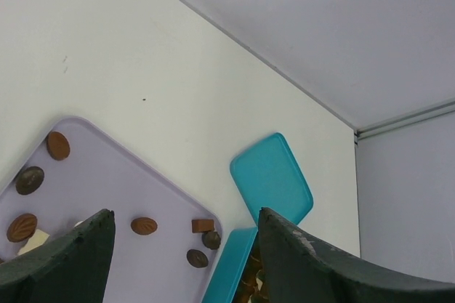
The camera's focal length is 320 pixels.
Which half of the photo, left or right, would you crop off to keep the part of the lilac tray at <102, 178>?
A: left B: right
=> B
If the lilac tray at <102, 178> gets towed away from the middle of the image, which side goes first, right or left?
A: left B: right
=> A
